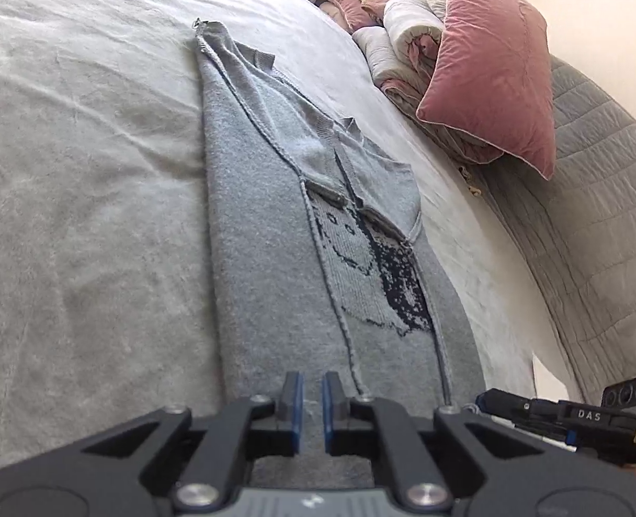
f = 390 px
The point at 139,142 is how far from the camera? [inches] Round it.
8
The point at 401,215 is how far from the camera? [inches] Round it.
17
The point at 185,412 is how far from the camera? [inches] Round it.
3
The point at 201,394 is how far from the camera? [inches] Round it.
6
The point at 137,357 is how far from the camera? [inches] Round it.
5
The point at 180,56 is how far from the camera? [inches] Round it.
12
i need the depth for the point at 34,47
[inches] Round it.
7
Length of the straight line joining the point at 137,357 and the point at 139,142? [inches] Round it.
5
